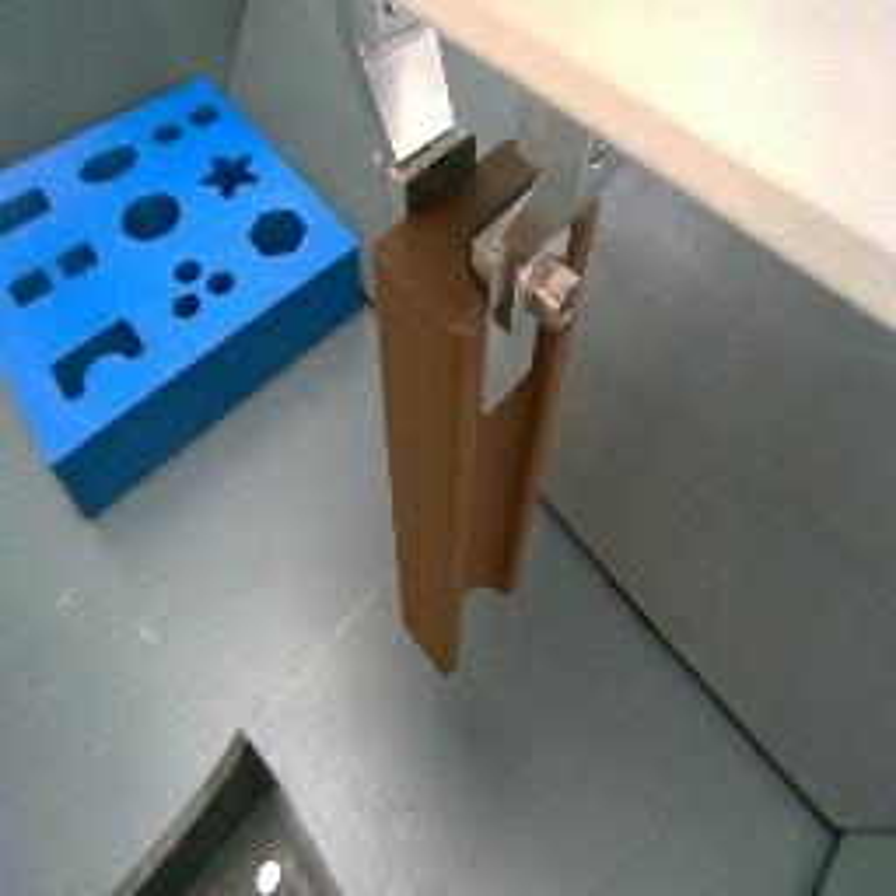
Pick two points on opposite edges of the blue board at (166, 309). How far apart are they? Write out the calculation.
Real span: about 23.3 cm
Edges: (44, 153), (238, 401)
Span in the image = sqrt((238 - 44)^2 + (401 - 153)^2) = 315 px
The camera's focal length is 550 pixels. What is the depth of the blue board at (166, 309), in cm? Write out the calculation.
Depth = focal length * real span / span in the image = 550 * 23.3 / 315 = 40.7 cm
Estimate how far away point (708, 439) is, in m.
0.313
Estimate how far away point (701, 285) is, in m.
0.314
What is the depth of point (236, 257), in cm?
39.4
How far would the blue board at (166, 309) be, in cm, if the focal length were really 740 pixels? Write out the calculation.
Depth = focal length * real span / span in the image = 740 * 23.3 / 315 = 54.7 cm
